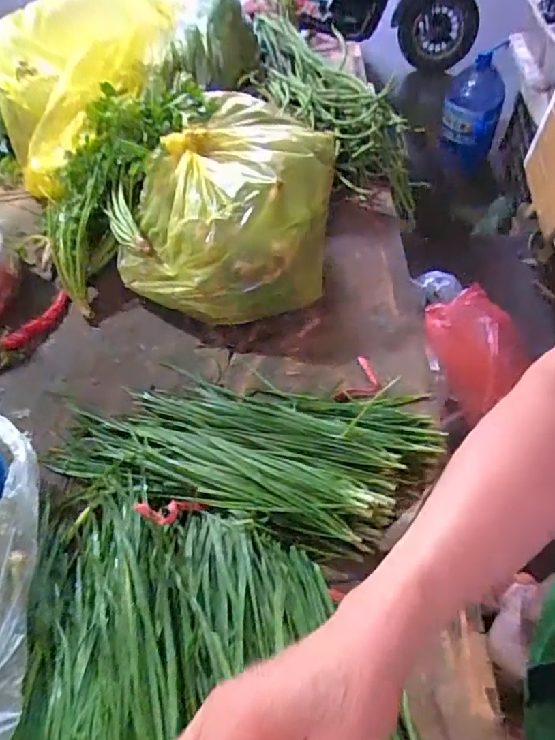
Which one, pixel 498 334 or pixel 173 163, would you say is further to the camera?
pixel 498 334

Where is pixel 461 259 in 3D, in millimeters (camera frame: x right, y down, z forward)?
(497, -299, 1449)

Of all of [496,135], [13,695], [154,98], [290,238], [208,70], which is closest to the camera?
[13,695]

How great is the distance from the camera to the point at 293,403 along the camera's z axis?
522 mm

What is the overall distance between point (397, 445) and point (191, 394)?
0.216 meters

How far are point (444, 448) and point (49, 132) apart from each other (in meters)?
0.681

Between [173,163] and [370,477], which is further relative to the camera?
[173,163]

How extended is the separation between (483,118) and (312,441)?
1.681 meters

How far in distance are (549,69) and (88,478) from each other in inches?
75.87

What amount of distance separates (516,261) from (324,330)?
1076 mm

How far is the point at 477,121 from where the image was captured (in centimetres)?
176.3

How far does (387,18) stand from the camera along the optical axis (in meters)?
2.398

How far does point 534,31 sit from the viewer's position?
5.569ft

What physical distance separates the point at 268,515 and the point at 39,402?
0.970 feet

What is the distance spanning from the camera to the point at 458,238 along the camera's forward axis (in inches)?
56.00

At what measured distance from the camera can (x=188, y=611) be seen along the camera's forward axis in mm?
376

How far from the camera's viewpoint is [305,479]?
0.449m

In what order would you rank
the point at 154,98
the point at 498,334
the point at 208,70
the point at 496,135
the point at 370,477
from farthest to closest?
1. the point at 496,135
2. the point at 498,334
3. the point at 208,70
4. the point at 154,98
5. the point at 370,477

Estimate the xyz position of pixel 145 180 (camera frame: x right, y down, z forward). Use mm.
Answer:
(-159, -228, 649)

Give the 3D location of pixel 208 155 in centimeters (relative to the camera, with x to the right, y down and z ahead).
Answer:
(-7.9, -24.7, 61.7)

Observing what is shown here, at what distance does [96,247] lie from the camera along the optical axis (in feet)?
2.299

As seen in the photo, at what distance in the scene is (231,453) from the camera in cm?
47.7

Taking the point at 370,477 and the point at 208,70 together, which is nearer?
the point at 370,477
